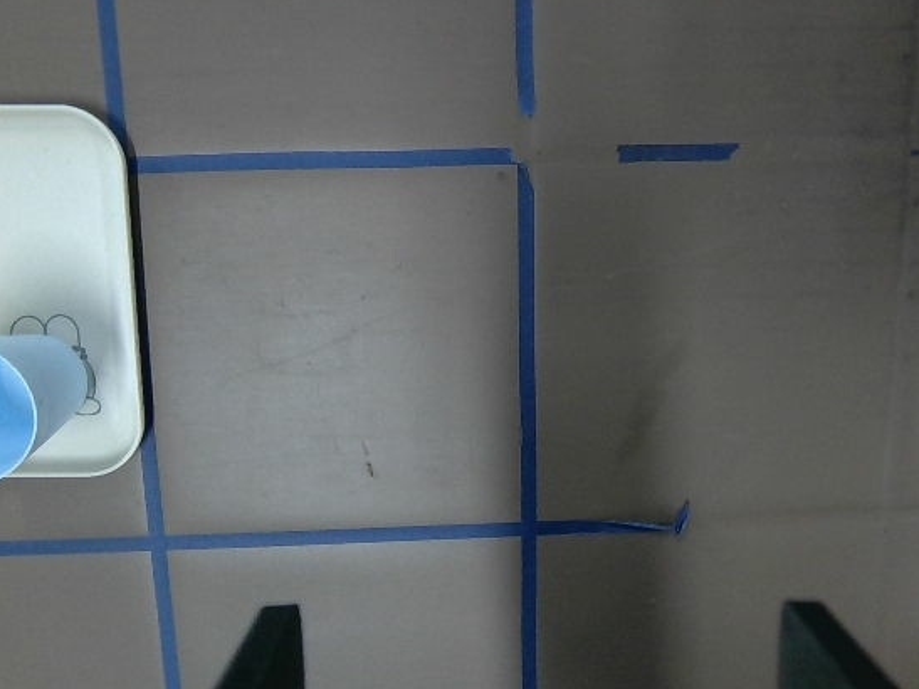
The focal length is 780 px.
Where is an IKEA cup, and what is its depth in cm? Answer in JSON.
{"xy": [4, 409], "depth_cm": 45.6}
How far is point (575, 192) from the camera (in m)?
0.474
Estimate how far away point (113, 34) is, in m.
0.446
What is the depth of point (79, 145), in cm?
45.3
